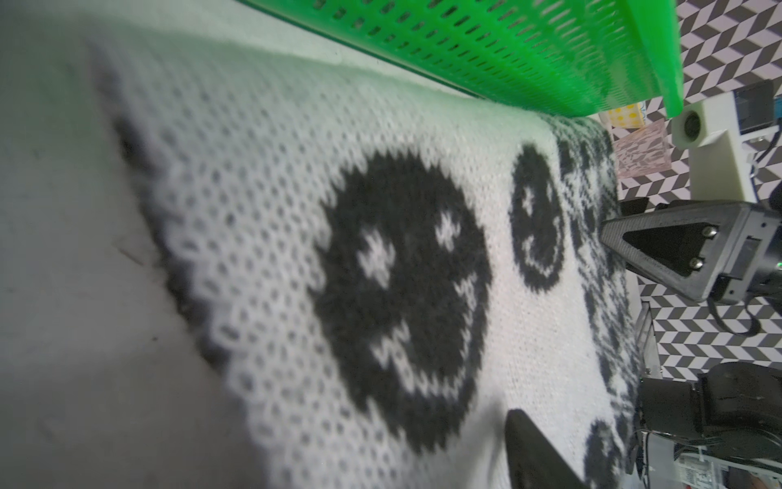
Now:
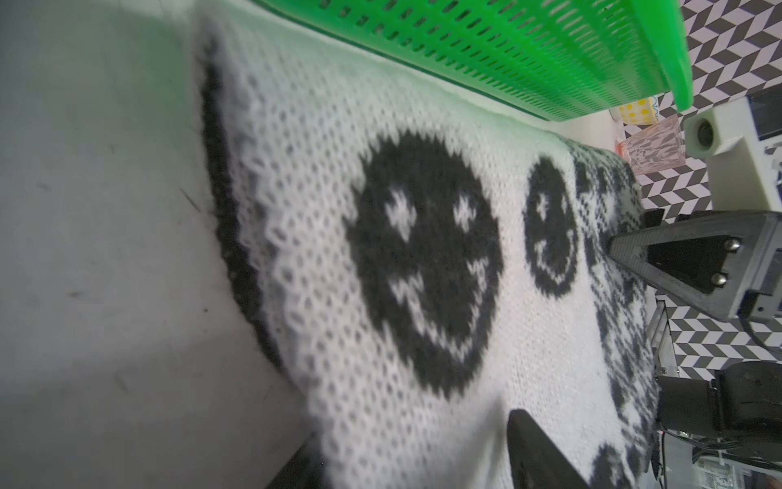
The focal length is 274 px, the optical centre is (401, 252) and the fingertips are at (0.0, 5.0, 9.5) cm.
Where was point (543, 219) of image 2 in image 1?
[529, 214]
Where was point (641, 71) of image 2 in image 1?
[633, 76]
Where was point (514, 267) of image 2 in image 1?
[502, 273]
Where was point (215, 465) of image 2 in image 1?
out of view
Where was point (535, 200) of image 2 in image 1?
[521, 196]
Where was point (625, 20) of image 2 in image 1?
[619, 23]
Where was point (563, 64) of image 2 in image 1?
[555, 67]
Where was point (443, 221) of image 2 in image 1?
[425, 248]
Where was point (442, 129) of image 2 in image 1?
[415, 140]
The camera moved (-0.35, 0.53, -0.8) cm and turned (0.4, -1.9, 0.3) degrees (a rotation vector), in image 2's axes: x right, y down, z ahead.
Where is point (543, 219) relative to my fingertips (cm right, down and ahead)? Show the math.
Match in image 1: (529, 214)
Lens distortion: small
With the camera's turn undone = (529, 214) rotated by (-0.4, 1.9, -0.3) degrees = (540, 215)
Parallax in y = 215 - 219 = -4 px, too small to triangulate
Estimated depth ~ 13.1 cm
Right of the camera = (x - centre x) * depth / focal length = (543 - 401) * 13.1 / 274 = 6.8 cm
Down from the camera = (y - centre y) * depth / focal length = (219 - 252) * 13.1 / 274 = -1.6 cm
From the fingertips = (right, down, depth) - fingertips = (6.8, -1.6, 13.1) - (0.0, 5.0, 9.5) = (6.8, -6.6, 3.6) cm
Between the fingers? no
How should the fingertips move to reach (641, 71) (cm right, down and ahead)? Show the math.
Match in image 1: (633, 76)
Lens distortion: small
With the camera's turn undone = (633, 76) rotated by (-0.4, 1.9, -0.3) degrees = (647, 72)
Parallax in x = 647 - 641 = 6 px, too small to triangulate
Estimated depth ~ 18.1 cm
Right of the camera ~ 15.9 cm
Down from the camera ~ -11.3 cm
From the fingertips = (right, down, depth) - fingertips = (15.9, -11.3, 18.1) - (0.0, 5.0, 9.5) = (15.9, -16.3, 8.6) cm
Between the fingers? no
